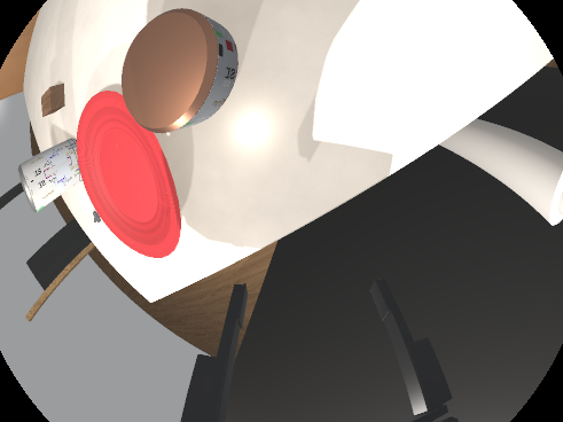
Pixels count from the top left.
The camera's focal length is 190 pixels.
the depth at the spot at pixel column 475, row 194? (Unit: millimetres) 316
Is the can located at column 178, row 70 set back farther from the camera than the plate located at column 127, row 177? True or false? False.
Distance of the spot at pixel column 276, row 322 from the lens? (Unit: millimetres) 509
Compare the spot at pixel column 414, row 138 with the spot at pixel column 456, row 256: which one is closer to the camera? spot at pixel column 414, row 138
